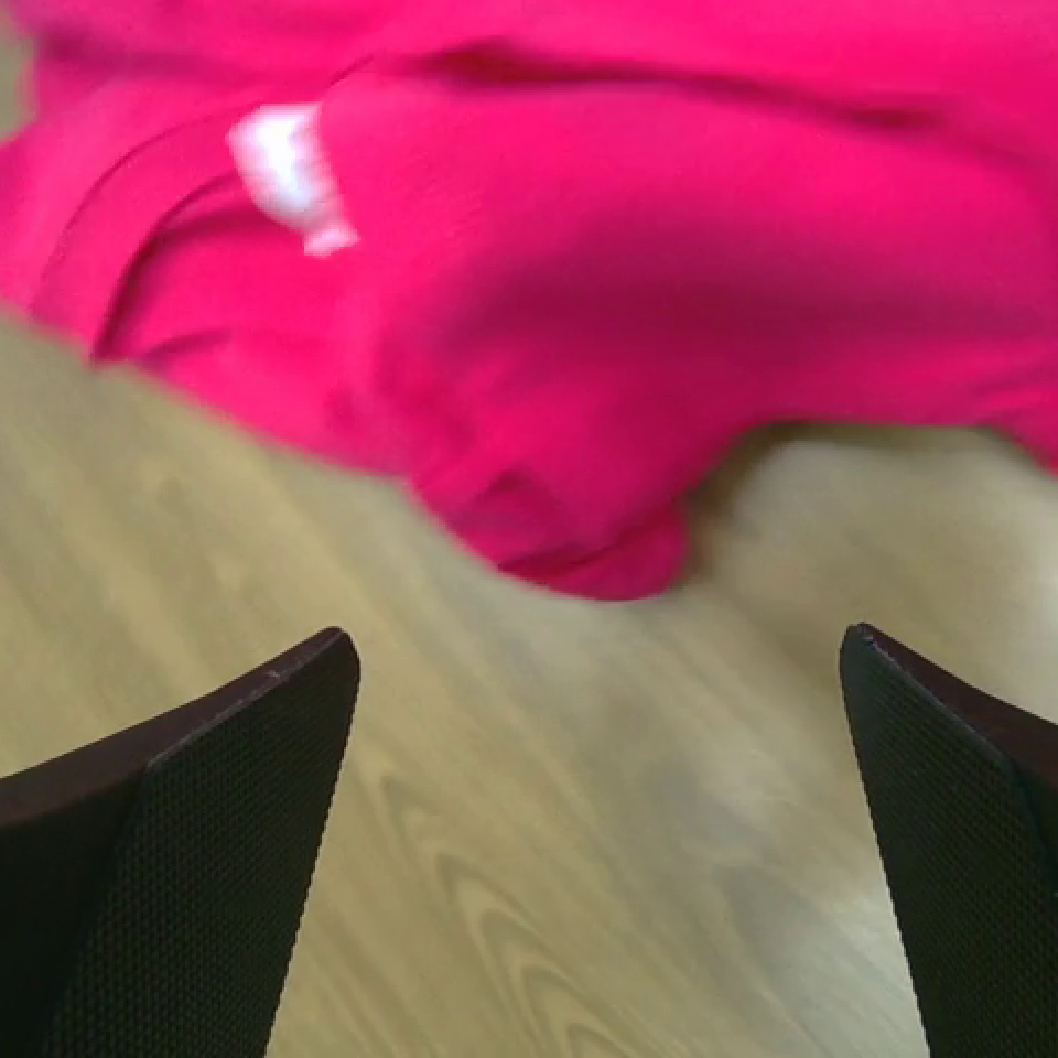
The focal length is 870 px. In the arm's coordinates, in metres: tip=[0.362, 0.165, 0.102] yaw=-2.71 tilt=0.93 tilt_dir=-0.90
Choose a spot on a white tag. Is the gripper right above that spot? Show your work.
White tag: pixel (276, 148)
Where the gripper would land: (705, 613)
Gap right in the image ≈ -0.095 m
Gap up in the image ≈ 0.117 m
Image right, in the arm's axes = (cos(yaw), sin(yaw)) = (cos(-2.71), sin(-2.71)) = (-0.908, -0.418)
Image up, in the arm's axes = (-sin(yaw), cos(yaw)) = (0.418, -0.908)
Move = gap right * image right + gap up * image up = -0.095 * (-0.908, -0.418) + 0.117 * (0.418, -0.908) = (0.135, -0.067) m
New position = tip + move = (0.362, 0.165) + (0.135, -0.067) = (0.497, 0.098) m
Distance to move = sqrt(0.135^2 + (-0.067)^2) = 0.151 m
Lined up (within 0.02 m)? 0.151 >= 0.02, so no
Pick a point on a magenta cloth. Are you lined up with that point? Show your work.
Magenta cloth: pixel (657, 230)
Where the gripper would land: (705, 613)
Gap right in the image ≈ 0.011 m (measured in the arm's xy plane; from this camera angle, the point appears left of the landing spot)
Gap up in the image ≈ 0.074 m
Image right, in the arm's axes = (cos(yaw), sin(yaw)) = (cos(-2.71), sin(-2.71)) = (-0.908, -0.418)
Image up, in the arm's axes = (-sin(yaw), cos(yaw)) = (0.418, -0.908)
Move = gap right * image right + gap up * image up = 0.011 * (-0.908, -0.418) + 0.074 * (0.418, -0.908) = (0.021, -0.072) m
New position = tip + move = (0.362, 0.165) + (0.021, -0.072) = (0.383, 0.093) m
Distance to move = sqrt(0.021^2 + (-0.072)^2) = 0.075 m
Lined up (within 0.02 m)? 0.075 >= 0.02, so no
